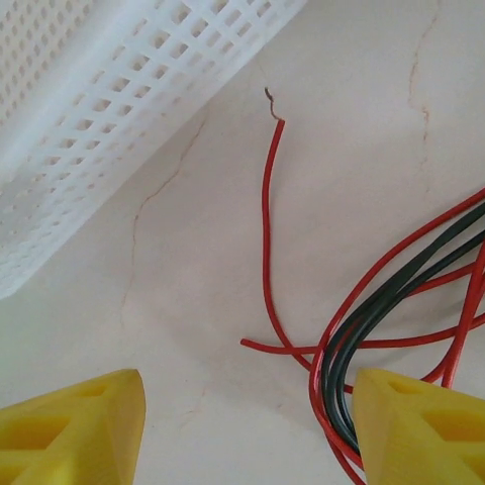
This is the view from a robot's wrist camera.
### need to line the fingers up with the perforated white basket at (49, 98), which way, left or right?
left

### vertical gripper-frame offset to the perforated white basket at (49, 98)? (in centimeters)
6.0 centimetres up

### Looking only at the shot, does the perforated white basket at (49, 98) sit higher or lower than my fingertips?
higher

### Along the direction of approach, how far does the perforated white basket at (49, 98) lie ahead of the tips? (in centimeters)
approx. 4.7 centimetres

